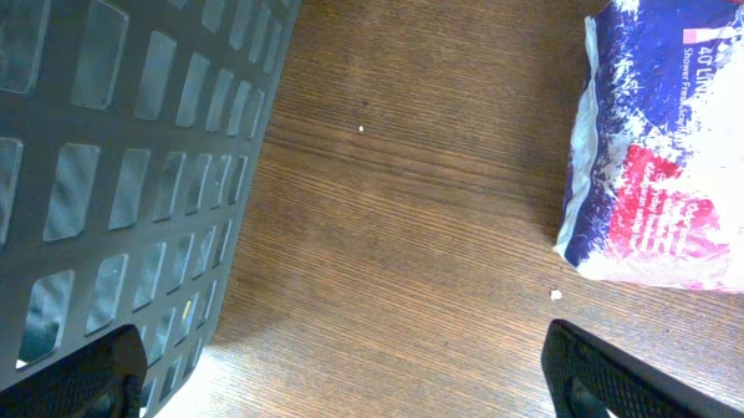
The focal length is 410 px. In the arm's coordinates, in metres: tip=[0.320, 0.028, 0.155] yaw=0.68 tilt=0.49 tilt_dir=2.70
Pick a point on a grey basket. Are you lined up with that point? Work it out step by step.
Grey basket: at (115, 71)
Going straight down, the gripper lands at: (404, 251)
Gap right in the image ≈ -0.067 m
Gap up in the image ≈ 0.070 m
Image right, in the arm's axes = (cos(yaw), sin(yaw)) = (cos(0.68), sin(0.68)) = (0.778, 0.629)
Image up, in the arm's axes = (-sin(yaw), cos(yaw)) = (-0.629, 0.778)
Move = gap right * image right + gap up * image up = -0.067 * (0.778, 0.629) + 0.070 * (-0.629, 0.778) = (-0.096, 0.012) m
Target = tip + move = (0.320, 0.028) + (-0.096, 0.012) = (0.224, 0.040) m
Distance to move = sqrt((-0.096)^2 + 0.012^2) = 0.097 m
Lined up (within 0.02 m)? 0.097 >= 0.02, so no
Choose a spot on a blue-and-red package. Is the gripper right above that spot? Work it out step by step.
Blue-and-red package: at (651, 233)
Going straight down, the gripper lands at: (404, 251)
Gap right in the image ≈ 0.112 m
Gap up in the image ≈ 0.020 m
Image right, in the arm's axes = (cos(yaw), sin(yaw)) = (cos(0.68), sin(0.68)) = (0.778, 0.629)
Image up, in the arm's axes = (-sin(yaw), cos(yaw)) = (-0.629, 0.778)
Move = gap right * image right + gap up * image up = 0.112 * (0.778, 0.629) + 0.020 * (-0.629, 0.778) = (0.075, 0.086) m
Target = tip + move = (0.320, 0.028) + (0.075, 0.086) = (0.395, 0.114) m
Distance to move = sqrt(0.075^2 + 0.086^2) = 0.114 m
Lined up (within 0.02 m)? 0.114 >= 0.02, so no
